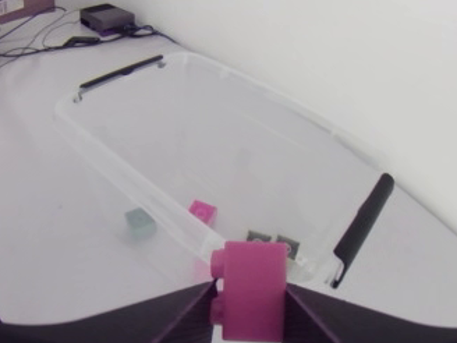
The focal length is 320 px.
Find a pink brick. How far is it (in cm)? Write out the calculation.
Location: (250, 292)
Opposite edges: (248, 241), (248, 340)
Size in pixels = 340 - 241 = 99 px
Real size ~ 3.2 cm
Depth = focal length * real size / size in pixels = 320 * 3.2 / 99 = 10.3 cm
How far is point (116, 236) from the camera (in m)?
0.368
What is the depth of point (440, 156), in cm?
45.8
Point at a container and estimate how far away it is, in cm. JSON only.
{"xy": [117, 74], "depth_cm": 28.7}
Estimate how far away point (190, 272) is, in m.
0.356
